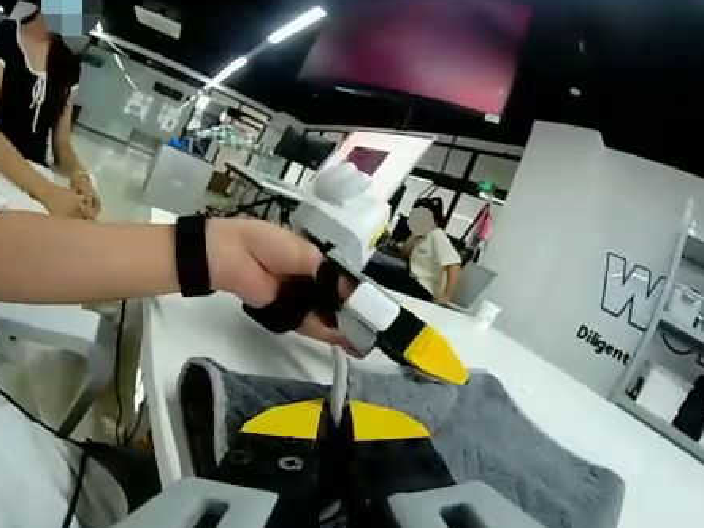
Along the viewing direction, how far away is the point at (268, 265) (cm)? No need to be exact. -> approx. 22cm
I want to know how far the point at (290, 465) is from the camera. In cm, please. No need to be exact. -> approx. 7cm
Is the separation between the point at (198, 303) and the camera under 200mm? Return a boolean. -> false
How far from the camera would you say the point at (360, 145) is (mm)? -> approx. 849mm
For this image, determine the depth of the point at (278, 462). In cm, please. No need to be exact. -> approx. 7cm
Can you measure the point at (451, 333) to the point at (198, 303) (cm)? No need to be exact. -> approx. 46cm
